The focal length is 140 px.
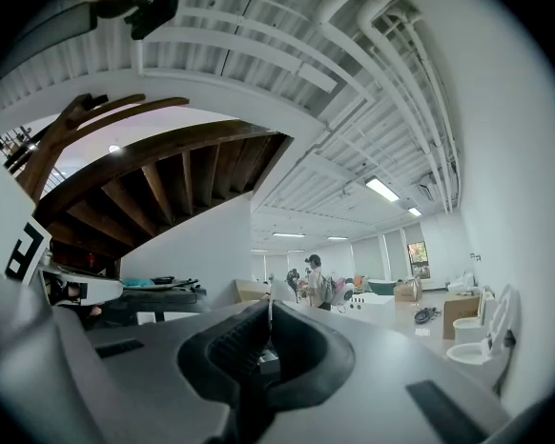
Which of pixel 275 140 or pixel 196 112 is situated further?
pixel 275 140

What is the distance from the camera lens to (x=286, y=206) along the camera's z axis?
326.6 cm

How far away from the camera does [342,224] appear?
4.679 meters

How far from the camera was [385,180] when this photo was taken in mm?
2320

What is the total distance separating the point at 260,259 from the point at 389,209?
525.8cm

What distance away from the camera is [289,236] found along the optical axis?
17.786 ft

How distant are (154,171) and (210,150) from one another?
1.481 ft

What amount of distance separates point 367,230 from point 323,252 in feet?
7.132

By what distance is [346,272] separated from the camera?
551.0 centimetres

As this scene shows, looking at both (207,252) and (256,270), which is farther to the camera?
(256,270)

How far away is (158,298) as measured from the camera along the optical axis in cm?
47.5

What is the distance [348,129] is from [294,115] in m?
0.774

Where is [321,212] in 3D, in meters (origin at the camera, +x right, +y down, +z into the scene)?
(1.189, -0.249, 3.785)

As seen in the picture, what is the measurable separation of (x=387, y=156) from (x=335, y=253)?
4974 mm

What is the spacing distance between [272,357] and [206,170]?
1470mm

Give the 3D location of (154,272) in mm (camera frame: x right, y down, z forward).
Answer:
(-1494, 586, 1348)

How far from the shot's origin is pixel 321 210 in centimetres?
359.7

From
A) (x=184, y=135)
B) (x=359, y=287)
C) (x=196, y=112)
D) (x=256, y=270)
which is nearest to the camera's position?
(x=184, y=135)

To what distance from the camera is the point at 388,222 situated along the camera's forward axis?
460.1 cm

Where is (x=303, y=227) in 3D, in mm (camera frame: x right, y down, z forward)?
(880, 174, 4788)

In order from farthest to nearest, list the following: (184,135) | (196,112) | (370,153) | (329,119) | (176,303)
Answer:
1. (370,153)
2. (329,119)
3. (196,112)
4. (184,135)
5. (176,303)

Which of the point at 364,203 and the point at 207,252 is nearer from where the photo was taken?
the point at 207,252

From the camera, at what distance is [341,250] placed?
19.403 ft
